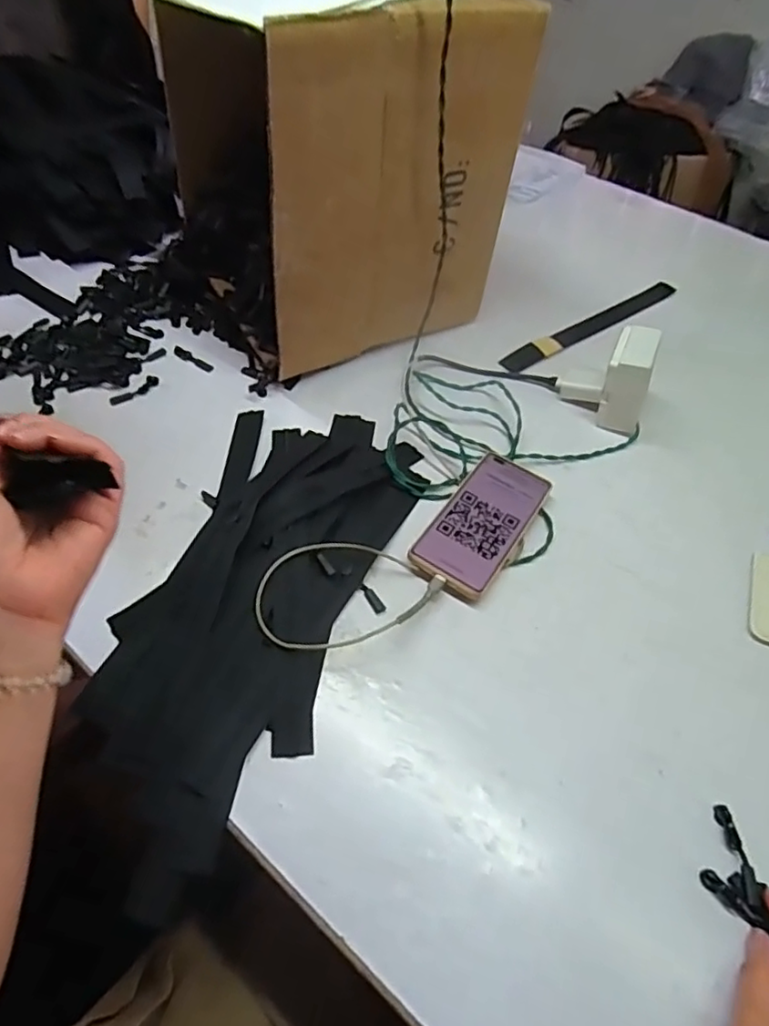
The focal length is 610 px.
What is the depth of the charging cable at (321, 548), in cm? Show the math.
Edges: (256, 589), (443, 587)
Actual size across the view: about 15.9 cm
Size in pixels = sqrt((443 - 256)^2 + (589 - 587)^2) = 187 px
Distance from the camera = focal length * actual size / size in pixels = 610 * 15.9 / 187 = 51.9 cm
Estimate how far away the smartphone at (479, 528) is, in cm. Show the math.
Edges: (534, 473), (448, 589)
Actual size across the view: about 13.9 cm
Size in pixels = sqrt((534 - 448)^2 + (589 - 473)^2) = 144 px
Distance from the camera = focal length * actual size / size in pixels = 610 * 13.9 / 144 = 58.9 cm
